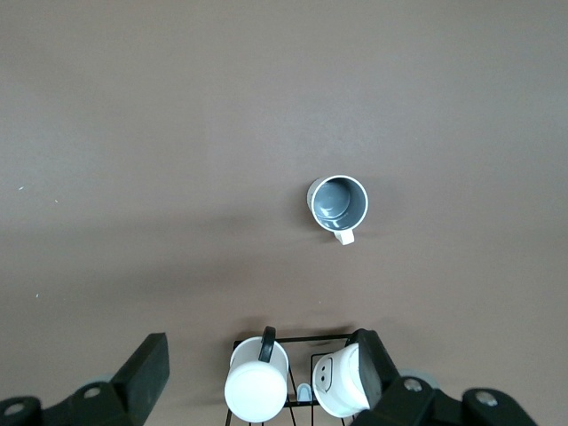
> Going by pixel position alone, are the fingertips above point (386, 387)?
Yes
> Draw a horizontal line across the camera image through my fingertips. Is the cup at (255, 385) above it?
No
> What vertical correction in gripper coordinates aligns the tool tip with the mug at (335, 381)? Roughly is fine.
Down 21 centimeters
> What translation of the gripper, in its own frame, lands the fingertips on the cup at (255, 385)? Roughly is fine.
Left 3 centimeters, down 20 centimeters, forward 28 centimeters
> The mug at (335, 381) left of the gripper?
No
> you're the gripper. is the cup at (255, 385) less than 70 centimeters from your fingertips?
Yes
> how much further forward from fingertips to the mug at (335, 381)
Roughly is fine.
30 centimeters
